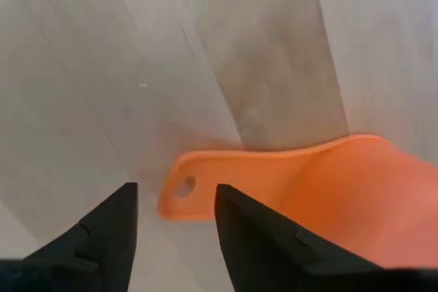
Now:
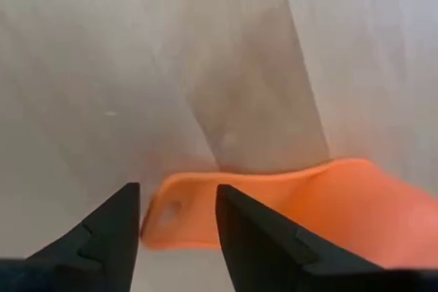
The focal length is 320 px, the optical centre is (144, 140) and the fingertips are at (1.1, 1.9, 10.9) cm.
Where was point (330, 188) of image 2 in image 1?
[340, 166]
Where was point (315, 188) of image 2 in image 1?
[325, 165]
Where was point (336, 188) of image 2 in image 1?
[345, 166]
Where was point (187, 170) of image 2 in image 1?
[203, 148]
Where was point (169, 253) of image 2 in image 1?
[184, 223]
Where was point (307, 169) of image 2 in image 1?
[321, 144]
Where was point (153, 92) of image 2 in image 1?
[181, 67]
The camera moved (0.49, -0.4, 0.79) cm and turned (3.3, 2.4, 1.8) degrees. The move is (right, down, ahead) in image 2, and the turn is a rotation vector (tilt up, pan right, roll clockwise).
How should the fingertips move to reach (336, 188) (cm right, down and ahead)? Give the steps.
Same point in image 1: (345, 166)
Lens distortion: small, but the point shifts too little to triangulate reliably
Depth ≈ 12.0 cm
Right of the camera = (x - centre x) · depth / focal length = (336 - 144) · 12.0 / 320 = 7.2 cm
Down from the camera = (y - centre y) · depth / focal length = (188 - 140) · 12.0 / 320 = 1.8 cm
Offset = (right, down, depth) - fingertips = (7.2, 1.8, 12.0) - (1.1, 1.9, 10.9) = (6.1, -0.1, 1.1) cm
Between the fingers? no
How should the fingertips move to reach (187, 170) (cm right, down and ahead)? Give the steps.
Same point in image 1: (203, 148)
Lens distortion: too large to triangulate
Depth ≈ 11.7 cm
Right of the camera = (x - centre x) · depth / focal length = (187 - 144) · 11.7 / 320 = 1.6 cm
Down from the camera = (y - centre y) · depth / focal length = (170 - 140) · 11.7 / 320 = 1.1 cm
Offset = (right, down, depth) - fingertips = (1.6, 1.1, 11.7) - (1.1, 1.9, 10.9) = (0.5, -0.8, 0.8) cm
Between the fingers? maybe
